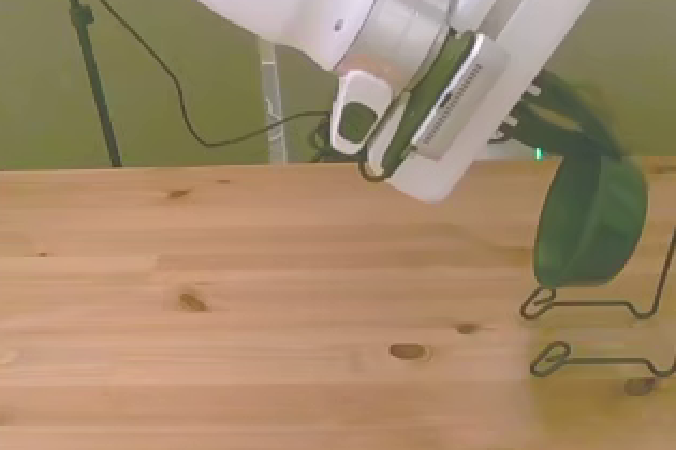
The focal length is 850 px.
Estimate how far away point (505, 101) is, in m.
0.581
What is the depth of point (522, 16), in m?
0.544
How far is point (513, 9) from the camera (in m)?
0.542
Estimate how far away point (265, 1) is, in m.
0.513
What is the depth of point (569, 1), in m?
0.537
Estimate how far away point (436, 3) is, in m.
0.536
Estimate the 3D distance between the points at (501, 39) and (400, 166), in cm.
11.6
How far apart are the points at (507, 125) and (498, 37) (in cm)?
7.1
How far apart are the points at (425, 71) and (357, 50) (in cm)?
5.1
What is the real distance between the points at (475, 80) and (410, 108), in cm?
4.7
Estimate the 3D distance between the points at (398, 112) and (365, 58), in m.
0.053
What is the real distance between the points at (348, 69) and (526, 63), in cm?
12.0
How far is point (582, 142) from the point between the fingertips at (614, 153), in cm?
3.3
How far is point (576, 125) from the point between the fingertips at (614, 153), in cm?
4.7
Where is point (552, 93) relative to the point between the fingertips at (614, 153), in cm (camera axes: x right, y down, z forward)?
-5.5, -3.8, -4.1
